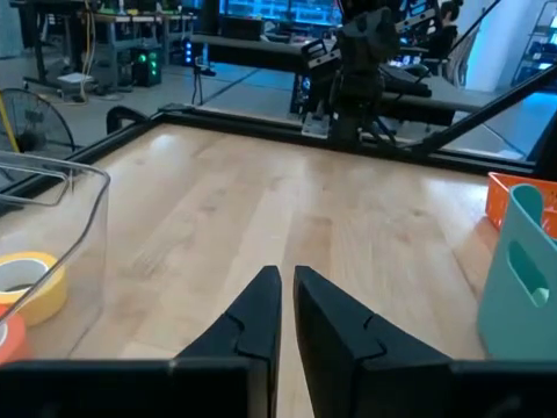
**Depth-wise, which is further back, the surface at (344, 372) or the surface at (298, 358)?**
the surface at (298, 358)

**How far away from the viewer does the surface at (332, 245) sit (centimeters)?**
roughly 42.1 cm

**Measure how much further back the surface at (33, 79) is relative to the surface at (247, 351). Use centimeters.**
roughly 365.6 cm

**Estimate the true distance between the surface at (344, 372) and the surface at (332, 245). Use centimeters.**
roughly 35.7 cm

**Which is farther from the spot the photo was taken from, the surface at (262, 311) or the surface at (533, 43)?**
the surface at (533, 43)

